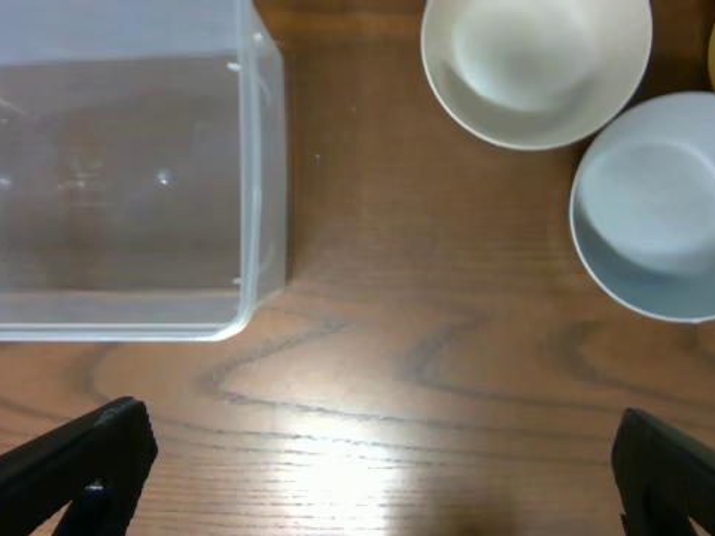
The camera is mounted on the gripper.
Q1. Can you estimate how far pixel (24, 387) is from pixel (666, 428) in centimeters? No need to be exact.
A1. roughly 41 centimeters

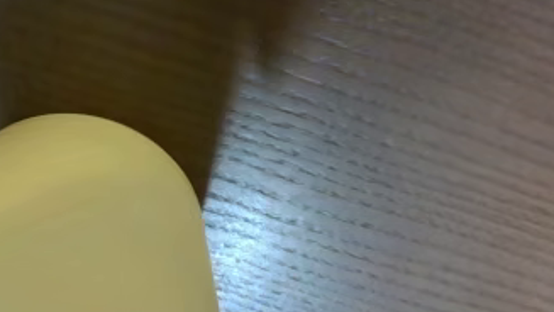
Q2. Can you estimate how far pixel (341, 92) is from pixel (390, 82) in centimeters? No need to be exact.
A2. roughly 1 centimeter

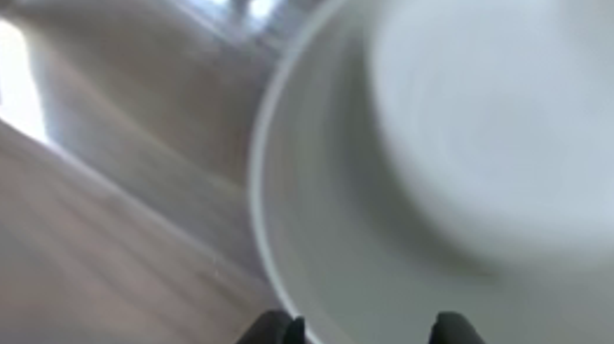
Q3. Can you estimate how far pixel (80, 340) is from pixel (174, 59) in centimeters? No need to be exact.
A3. roughly 10 centimeters

